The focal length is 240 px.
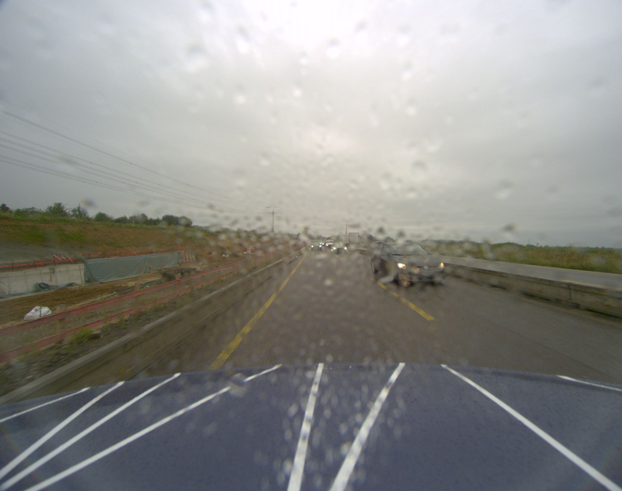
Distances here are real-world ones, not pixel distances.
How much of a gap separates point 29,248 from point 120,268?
899 centimetres

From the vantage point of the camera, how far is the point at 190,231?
70757mm

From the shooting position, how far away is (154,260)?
42.9 m

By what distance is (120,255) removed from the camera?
36927 millimetres

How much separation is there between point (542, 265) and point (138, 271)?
48146mm

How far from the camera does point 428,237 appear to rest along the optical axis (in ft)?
96.4

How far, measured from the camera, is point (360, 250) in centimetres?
2943

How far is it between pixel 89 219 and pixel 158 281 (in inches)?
1120

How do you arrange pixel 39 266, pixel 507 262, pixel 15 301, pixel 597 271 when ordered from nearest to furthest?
pixel 597 271 → pixel 507 262 → pixel 15 301 → pixel 39 266

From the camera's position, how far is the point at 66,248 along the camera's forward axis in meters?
32.8

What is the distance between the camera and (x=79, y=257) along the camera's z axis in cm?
3242

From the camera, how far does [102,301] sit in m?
19.6

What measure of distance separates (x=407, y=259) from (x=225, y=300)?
254 inches

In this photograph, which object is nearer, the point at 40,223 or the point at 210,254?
the point at 40,223

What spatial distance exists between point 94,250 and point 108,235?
6944 mm

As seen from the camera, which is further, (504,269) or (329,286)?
(504,269)

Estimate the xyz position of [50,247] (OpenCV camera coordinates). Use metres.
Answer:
(-31.95, 0.28, 31.14)

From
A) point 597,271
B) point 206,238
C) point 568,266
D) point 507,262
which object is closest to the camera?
point 597,271

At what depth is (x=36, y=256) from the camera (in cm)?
2875

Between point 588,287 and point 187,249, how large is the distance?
57936 mm

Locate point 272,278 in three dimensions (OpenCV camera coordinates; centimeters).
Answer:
(-167, 148, 1091)

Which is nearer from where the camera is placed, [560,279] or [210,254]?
[560,279]

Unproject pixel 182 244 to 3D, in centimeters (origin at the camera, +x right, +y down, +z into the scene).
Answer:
(-2998, -22, 5785)
